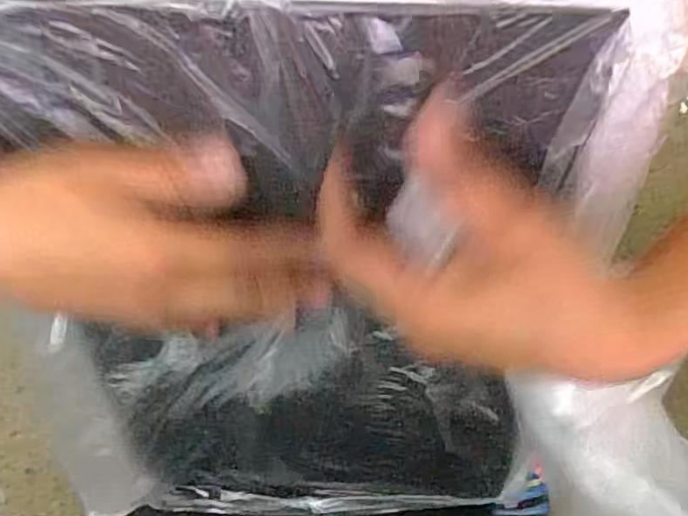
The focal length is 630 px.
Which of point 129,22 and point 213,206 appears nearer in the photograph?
point 129,22

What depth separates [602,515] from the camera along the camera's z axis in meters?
0.284

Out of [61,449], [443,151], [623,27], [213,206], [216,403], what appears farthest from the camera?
[61,449]

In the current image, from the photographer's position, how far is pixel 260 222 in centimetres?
27.0

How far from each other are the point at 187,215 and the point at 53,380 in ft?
3.722

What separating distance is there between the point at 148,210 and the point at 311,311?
0.097 meters

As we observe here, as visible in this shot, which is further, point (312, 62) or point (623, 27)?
point (312, 62)

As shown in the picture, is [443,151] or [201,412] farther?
[201,412]

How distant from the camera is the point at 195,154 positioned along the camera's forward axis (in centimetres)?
25.3

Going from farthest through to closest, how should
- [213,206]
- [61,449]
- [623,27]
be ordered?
1. [61,449]
2. [213,206]
3. [623,27]

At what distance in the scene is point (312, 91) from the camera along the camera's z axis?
23.2cm

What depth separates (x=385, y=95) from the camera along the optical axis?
9.10 inches

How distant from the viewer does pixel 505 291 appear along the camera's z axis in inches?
8.64

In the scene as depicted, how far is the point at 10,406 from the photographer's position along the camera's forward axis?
1.216m

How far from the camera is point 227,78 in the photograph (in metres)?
0.235

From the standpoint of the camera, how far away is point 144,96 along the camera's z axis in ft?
0.818

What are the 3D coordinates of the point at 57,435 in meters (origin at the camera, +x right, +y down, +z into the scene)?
(-0.561, 0.354, 1.199)

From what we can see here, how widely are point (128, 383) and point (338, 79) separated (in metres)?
0.212

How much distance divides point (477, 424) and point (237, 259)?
16.6 centimetres

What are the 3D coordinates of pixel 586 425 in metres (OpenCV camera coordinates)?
(0.112, 0.078, 0.277)

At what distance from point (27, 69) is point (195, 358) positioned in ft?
0.523

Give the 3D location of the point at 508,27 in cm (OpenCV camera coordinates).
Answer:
(5.1, -6.9, 20.7)

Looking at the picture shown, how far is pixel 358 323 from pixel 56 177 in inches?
5.75
